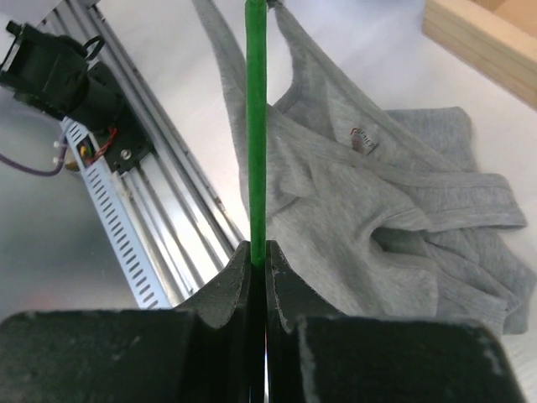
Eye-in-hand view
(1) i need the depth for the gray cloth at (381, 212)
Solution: 9.9 inches
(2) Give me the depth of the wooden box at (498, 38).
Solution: 10.4 inches
